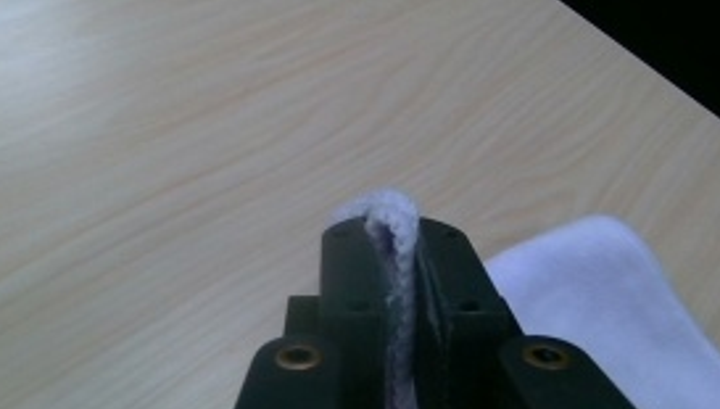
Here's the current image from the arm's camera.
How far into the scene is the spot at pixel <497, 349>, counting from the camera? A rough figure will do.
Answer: The camera is 0.08 m from the spot at pixel <497, 349>.
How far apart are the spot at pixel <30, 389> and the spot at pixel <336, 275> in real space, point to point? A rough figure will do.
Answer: About 0.17 m apart.
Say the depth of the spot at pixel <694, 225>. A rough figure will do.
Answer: Somewhere near 0.38 m.
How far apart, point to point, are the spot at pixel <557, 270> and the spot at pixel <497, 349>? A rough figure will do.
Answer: I'd say 0.23 m.
